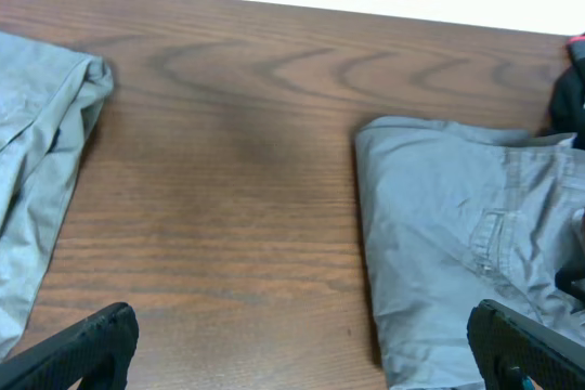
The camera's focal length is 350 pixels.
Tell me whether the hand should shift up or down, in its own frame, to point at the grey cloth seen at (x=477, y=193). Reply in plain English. To aim directly at the grey cloth seen at (x=477, y=193), the end effector must shift, in its own frame, down.
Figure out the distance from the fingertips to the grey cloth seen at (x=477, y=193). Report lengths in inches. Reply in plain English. The distance separating the grey cloth seen at (x=477, y=193) from the fingertips is 12.4 in.
